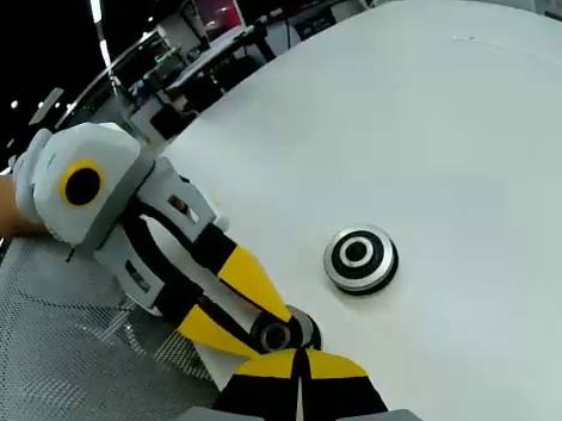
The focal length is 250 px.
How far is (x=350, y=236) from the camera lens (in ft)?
0.481

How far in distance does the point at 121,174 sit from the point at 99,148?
0.069 ft

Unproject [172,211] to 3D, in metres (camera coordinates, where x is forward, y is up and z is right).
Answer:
(0.144, 0.000, -0.066)

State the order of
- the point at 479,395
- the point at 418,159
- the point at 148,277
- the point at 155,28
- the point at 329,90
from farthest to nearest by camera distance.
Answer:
the point at 155,28, the point at 329,90, the point at 418,159, the point at 148,277, the point at 479,395

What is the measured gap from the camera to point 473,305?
3.95 inches

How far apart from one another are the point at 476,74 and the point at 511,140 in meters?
0.128

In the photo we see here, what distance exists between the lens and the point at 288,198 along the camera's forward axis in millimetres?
221

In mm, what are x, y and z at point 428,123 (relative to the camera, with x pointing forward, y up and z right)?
(192, 82, 133)

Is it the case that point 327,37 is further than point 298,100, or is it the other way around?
point 327,37

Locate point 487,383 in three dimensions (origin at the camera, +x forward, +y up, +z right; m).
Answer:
(0.071, -0.086, 0.102)

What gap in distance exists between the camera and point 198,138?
17.55 inches

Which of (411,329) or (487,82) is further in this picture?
(487,82)

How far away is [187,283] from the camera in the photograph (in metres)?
0.143

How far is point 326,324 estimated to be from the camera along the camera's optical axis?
0.458ft

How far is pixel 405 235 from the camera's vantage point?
5.81 inches

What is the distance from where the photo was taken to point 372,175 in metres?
0.190

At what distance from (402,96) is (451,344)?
24.4cm

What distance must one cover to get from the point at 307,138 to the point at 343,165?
0.068 m

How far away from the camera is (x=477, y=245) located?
117mm

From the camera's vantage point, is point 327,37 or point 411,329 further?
point 327,37

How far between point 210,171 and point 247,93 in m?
0.232

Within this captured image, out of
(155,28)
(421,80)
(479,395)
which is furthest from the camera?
(155,28)

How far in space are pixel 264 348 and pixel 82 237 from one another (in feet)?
0.418
